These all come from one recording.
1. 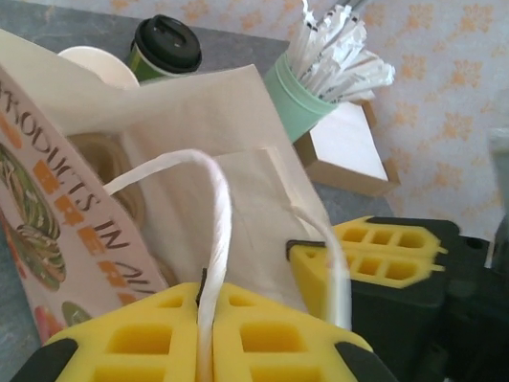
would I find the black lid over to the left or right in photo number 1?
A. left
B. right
A

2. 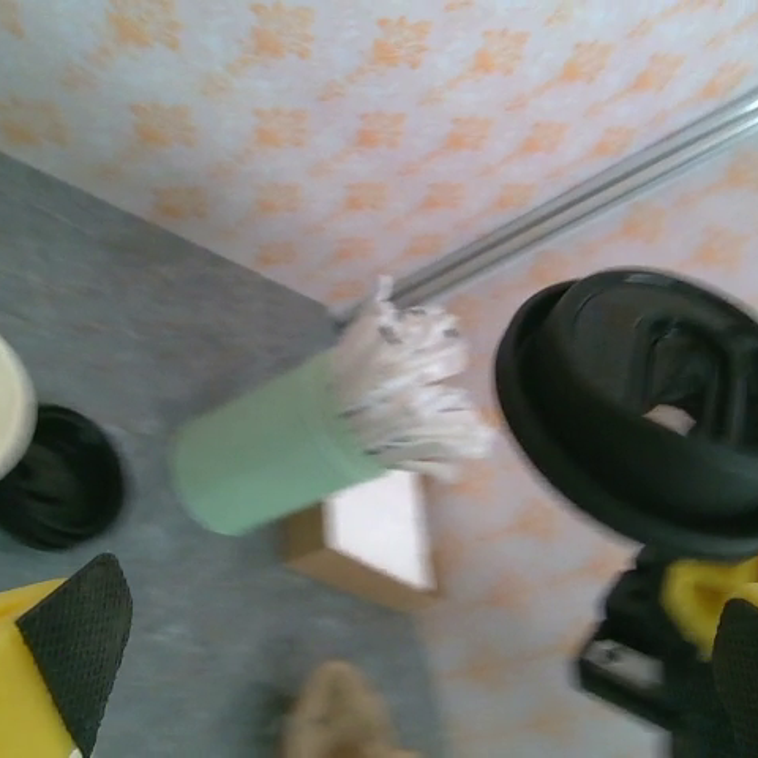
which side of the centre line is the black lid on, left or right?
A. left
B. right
A

